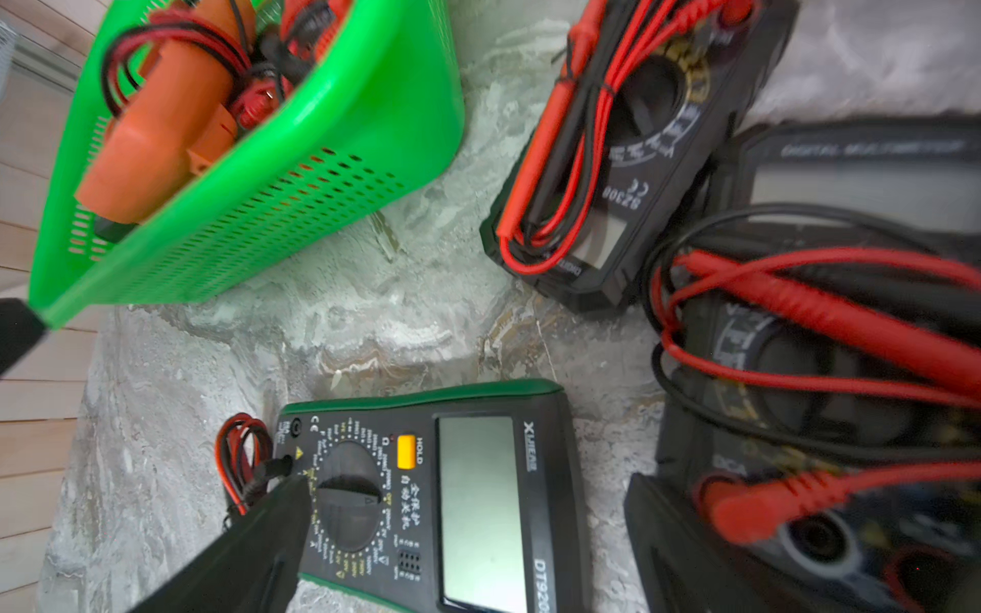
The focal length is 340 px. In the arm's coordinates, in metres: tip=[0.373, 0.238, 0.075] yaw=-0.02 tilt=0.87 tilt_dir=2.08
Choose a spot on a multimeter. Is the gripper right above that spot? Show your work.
Multimeter: pixel (447, 522)
Spot straight below the gripper: (524, 474)
Offset right in the image ≈ -0.033 m
Offset up in the image ≈ -0.020 m
Image right, in the arm's axes = (cos(yaw), sin(yaw)) = (cos(-0.02), sin(-0.02)) = (1.000, -0.020)
Image up, in the arm's axes = (-sin(yaw), cos(yaw)) = (0.020, 1.000)
Move = offset right × image right + offset up × image up = -0.033 × (1.000, -0.020) + (-0.020) × (0.020, 1.000) = (-0.033, -0.019) m
Target = tip + move = (0.373, 0.238) + (-0.033, -0.019) = (0.340, 0.219) m
Length of the move = √((-0.033)² + (-0.019)²) = 0.038 m
Lined up (within 0.02 m)? 0.038 ≥ 0.02, so no
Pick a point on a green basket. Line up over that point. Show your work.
Green basket: pixel (366, 135)
Spot straight below the gripper: (524, 474)
Offset right in the image ≈ -0.053 m
Offset up in the image ≈ 0.128 m
Image right, in the arm's axes = (cos(yaw), sin(yaw)) = (cos(-0.02), sin(-0.02)) = (1.000, -0.020)
Image up, in the arm's axes = (-sin(yaw), cos(yaw)) = (0.020, 1.000)
Move = offset right × image right + offset up × image up = -0.053 × (1.000, -0.020) + 0.128 × (0.020, 1.000) = (-0.050, 0.129) m
Target = tip + move = (0.373, 0.238) + (-0.050, 0.129) = (0.323, 0.367) m
Length of the move = √((-0.050)² + 0.129²) = 0.138 m
Already lined up (within 0.02 m)? 0.138 ≥ 0.02, so no
